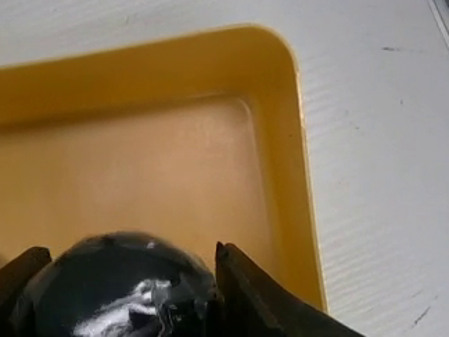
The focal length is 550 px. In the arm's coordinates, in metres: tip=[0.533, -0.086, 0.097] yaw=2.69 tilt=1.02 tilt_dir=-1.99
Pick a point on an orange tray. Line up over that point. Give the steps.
Orange tray: at (169, 139)
Spot straight below the gripper: (133, 256)
Gap right in the image ≈ 0.009 m
Gap up in the image ≈ 0.048 m
Image right, in the arm's axes = (cos(yaw), sin(yaw)) = (cos(2.69), sin(2.69)) = (-0.900, 0.436)
Image up, in the arm's axes = (-sin(yaw), cos(yaw)) = (-0.436, -0.900)
Move = gap right × image right + gap up × image up = 0.009 × (-0.900, 0.436) + 0.048 × (-0.436, -0.900) = (-0.029, -0.039) m
New position = tip + move = (0.533, -0.086) + (-0.029, -0.039) = (0.504, -0.125) m
Distance to move = √((-0.029)² + (-0.039)²) = 0.049 m
Lined up before moving (within 0.02 m)? 0.049 ≥ 0.02, so no
